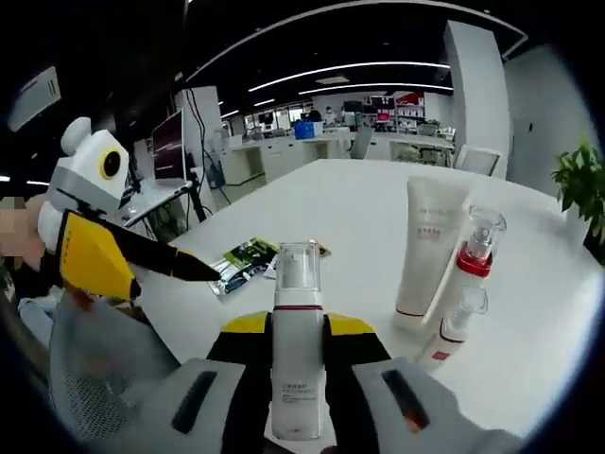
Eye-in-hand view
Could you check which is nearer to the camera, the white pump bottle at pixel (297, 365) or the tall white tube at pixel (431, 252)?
The white pump bottle.
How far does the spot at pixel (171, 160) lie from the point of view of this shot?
55.0 centimetres.
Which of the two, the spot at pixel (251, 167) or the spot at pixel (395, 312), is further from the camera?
The spot at pixel (251, 167).
